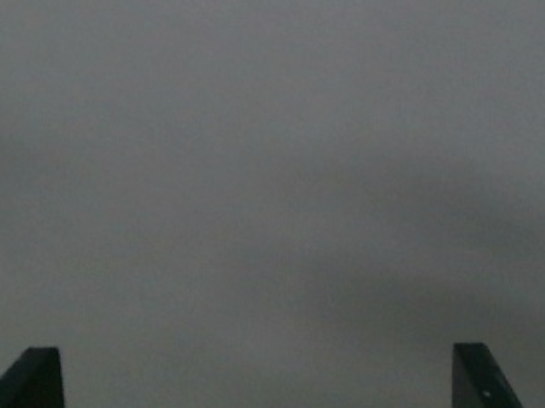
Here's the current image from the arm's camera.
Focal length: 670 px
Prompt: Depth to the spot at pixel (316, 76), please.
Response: about 442 millimeters

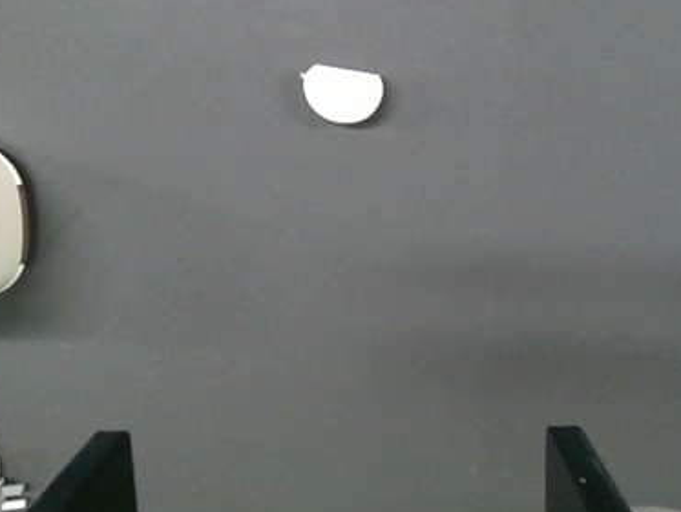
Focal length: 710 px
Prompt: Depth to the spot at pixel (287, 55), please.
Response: about 577 millimeters

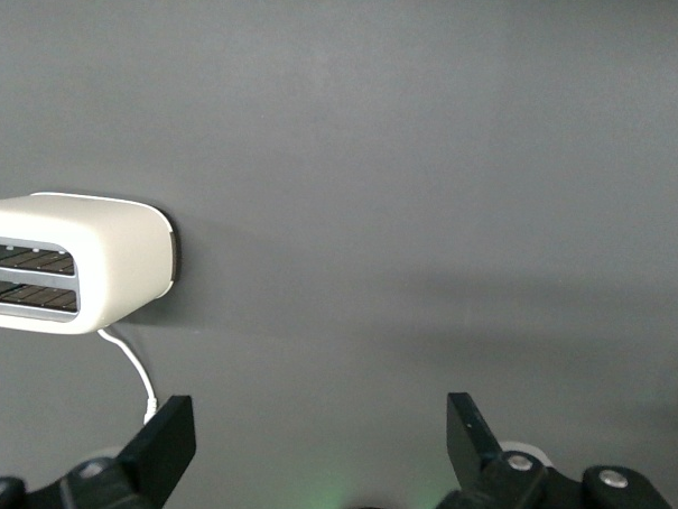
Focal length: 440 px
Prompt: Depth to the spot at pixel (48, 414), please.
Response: about 715 millimeters

